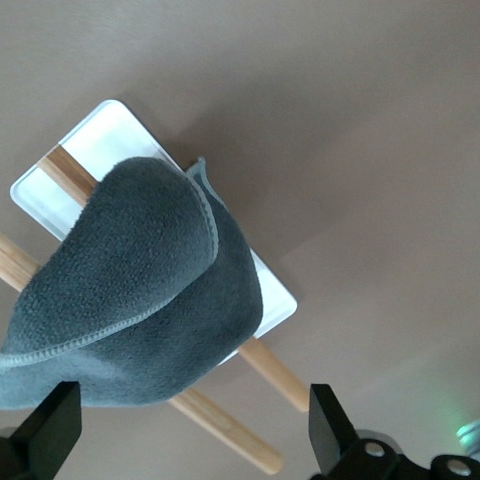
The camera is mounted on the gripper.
- What does the arm have to do, in the gripper's frame, to bring its fingertips to the dark grey cloth @ x=163, y=275 (cm)?
- 1.7 centimetres to the left; 4.5 centimetres up; 2.5 centimetres forward
- What does the arm have to do, in the gripper's frame, to bring its fingertips to the small white tray @ x=110, y=137 (cm)?
- 6.8 centimetres to the left; 12.8 centimetres up; 12.1 centimetres forward
